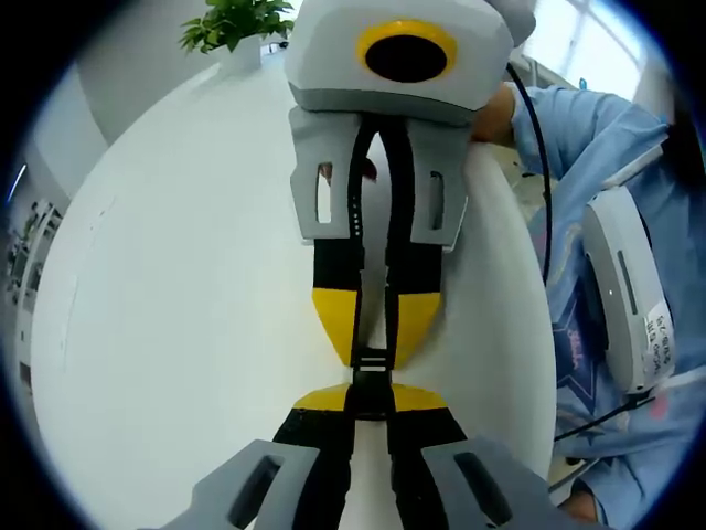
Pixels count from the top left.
Prompt: What distance separates the surface at [490, 366] from the camera?
1) 61 millimeters 2) 562 millimeters 3) 269 millimeters 4) 128 millimeters
Response: 4)

Prompt: Report the depth value at the surface at [280, 109].
1) 169 millimeters 2) 265 millimeters
Response: 2)

Prompt: What distance is the surface at [435, 341] from the camera at?
1) 85 millimeters 2) 134 millimeters 3) 53 millimeters
Response: 2)

Prompt: Would the surface at [332, 130] be more than 120 millimeters from the camera in this shot?
1) No 2) Yes
Response: 1)

